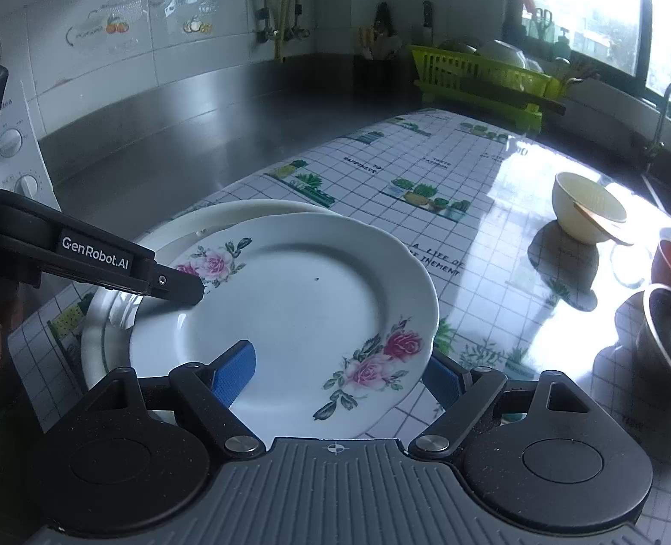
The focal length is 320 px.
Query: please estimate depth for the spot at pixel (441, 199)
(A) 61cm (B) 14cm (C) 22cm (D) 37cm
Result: (D)
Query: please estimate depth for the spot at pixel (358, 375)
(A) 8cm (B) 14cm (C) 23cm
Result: (B)
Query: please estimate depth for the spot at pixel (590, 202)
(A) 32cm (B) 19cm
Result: (A)
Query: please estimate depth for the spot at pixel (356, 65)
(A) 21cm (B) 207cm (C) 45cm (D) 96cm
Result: (D)
